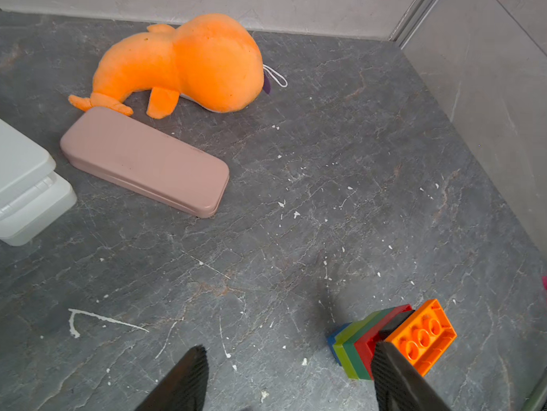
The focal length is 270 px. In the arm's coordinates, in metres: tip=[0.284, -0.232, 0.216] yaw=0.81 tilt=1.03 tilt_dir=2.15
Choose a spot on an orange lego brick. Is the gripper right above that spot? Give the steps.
Orange lego brick: at (422, 338)
Where the gripper would land: (216, 371)
Offset right in the picture ≈ 0.140 m
Offset up in the picture ≈ 0.020 m
Picture right, in the arm's axes = (cos(yaw), sin(yaw)) = (cos(0.81), sin(0.81)) = (0.689, 0.724)
Picture up, in the arm's axes = (-sin(yaw), cos(yaw)) = (-0.724, 0.689)
Move = offset right × picture right + offset up × picture up = 0.140 × (0.689, 0.724) + 0.020 × (-0.724, 0.689) = (0.082, 0.115) m
Goal = tip + move = (0.284, -0.232) + (0.082, 0.115) = (0.366, -0.117) m
Distance to move = √(0.082² + 0.115²) = 0.141 m
Lined up (within 0.02 m)? 0.141 ≥ 0.02, so no
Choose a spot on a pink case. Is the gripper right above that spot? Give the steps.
Pink case: at (116, 148)
Where the gripper would land: (216, 371)
Offset right in the picture ≈ -0.133 m
Offset up in the picture ≈ 0.188 m
Picture right, in the arm's axes = (cos(yaw), sin(yaw)) = (cos(0.81), sin(0.81)) = (0.689, 0.724)
Picture up, in the arm's axes = (-sin(yaw), cos(yaw)) = (-0.724, 0.689)
Move = offset right × picture right + offset up × picture up = -0.133 × (0.689, 0.724) + 0.188 × (-0.724, 0.689) = (-0.228, 0.033) m
Goal = tip + move = (0.284, -0.232) + (-0.228, 0.033) = (0.056, -0.199) m
Distance to move = √((-0.228)² + 0.033²) = 0.230 m
Lined up (within 0.02 m)? 0.230 ≥ 0.02, so no
